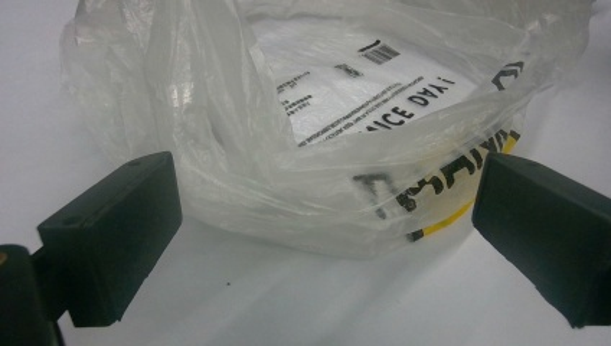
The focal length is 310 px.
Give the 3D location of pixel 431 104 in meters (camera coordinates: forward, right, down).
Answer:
(0.243, 0.098, -0.054)

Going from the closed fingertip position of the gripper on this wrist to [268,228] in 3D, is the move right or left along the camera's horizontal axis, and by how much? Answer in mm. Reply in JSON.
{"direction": "left", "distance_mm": 25}

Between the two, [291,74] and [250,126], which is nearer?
[250,126]

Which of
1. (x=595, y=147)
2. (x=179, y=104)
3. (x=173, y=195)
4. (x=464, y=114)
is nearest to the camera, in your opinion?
(x=173, y=195)

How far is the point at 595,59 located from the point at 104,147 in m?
0.48

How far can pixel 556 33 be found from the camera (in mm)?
256

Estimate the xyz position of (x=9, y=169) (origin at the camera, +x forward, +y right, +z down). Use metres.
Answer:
(0.156, -0.149, -0.002)

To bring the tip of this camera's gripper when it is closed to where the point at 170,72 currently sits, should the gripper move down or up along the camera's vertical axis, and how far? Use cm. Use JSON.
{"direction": "up", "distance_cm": 4.1}

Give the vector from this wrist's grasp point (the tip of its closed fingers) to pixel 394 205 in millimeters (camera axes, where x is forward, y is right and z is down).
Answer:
(18, 27, 11)

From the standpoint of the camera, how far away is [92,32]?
0.15m

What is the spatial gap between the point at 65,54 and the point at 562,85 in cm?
39.4

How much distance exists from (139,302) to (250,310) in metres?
0.04

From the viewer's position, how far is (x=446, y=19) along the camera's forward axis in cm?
28.0

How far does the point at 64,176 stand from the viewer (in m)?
0.16

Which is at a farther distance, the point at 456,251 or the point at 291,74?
the point at 291,74

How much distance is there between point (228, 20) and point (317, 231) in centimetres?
9.9

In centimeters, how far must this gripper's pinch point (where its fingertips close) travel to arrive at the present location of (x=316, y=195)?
1.6

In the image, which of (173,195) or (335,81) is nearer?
(173,195)

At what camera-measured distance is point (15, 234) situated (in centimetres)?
13.4

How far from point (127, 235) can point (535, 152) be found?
25.6 centimetres

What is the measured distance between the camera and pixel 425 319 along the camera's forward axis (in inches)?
5.22

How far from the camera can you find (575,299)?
2.38 inches

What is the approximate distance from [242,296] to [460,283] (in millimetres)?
100

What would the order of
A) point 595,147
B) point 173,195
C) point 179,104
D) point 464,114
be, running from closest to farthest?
point 173,195 → point 179,104 → point 464,114 → point 595,147

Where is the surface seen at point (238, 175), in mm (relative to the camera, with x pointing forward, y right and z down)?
(123, -26, 1)

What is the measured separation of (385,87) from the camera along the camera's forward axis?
25.0 centimetres

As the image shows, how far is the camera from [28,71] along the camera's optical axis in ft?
0.68
